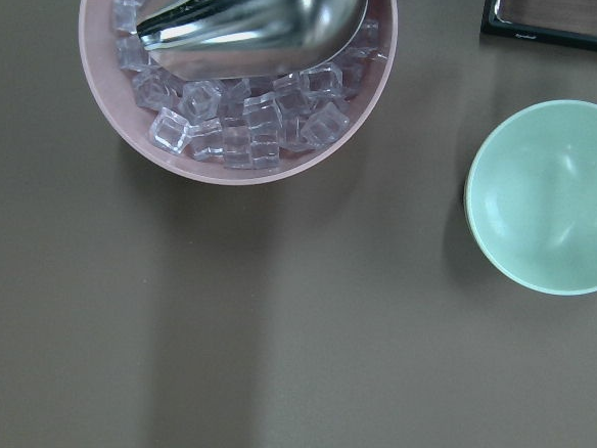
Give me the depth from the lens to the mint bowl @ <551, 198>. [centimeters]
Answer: 37.5
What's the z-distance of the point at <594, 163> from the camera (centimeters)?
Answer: 36.0
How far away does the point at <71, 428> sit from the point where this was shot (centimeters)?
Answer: 39.9
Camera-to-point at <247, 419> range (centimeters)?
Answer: 39.4
